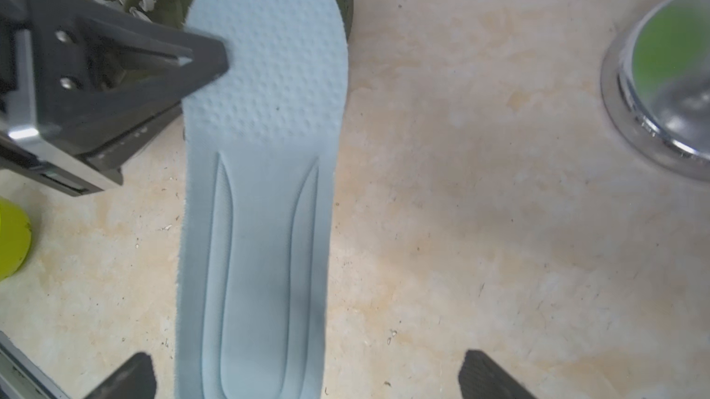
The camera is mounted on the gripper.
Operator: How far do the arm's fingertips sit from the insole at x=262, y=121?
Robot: 3.5 inches
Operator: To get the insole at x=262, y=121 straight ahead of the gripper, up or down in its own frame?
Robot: up
